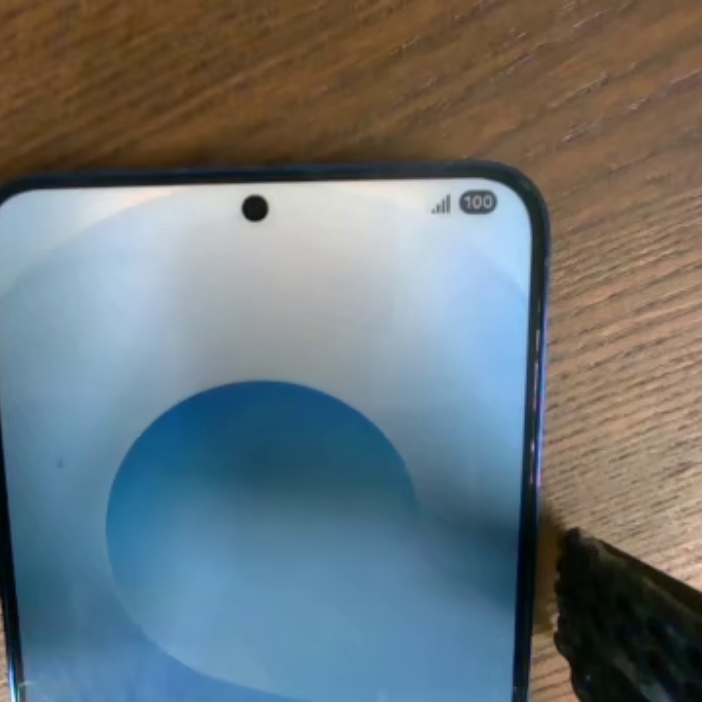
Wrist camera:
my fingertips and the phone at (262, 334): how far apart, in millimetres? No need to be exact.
37
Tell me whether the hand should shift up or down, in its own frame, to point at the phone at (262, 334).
up
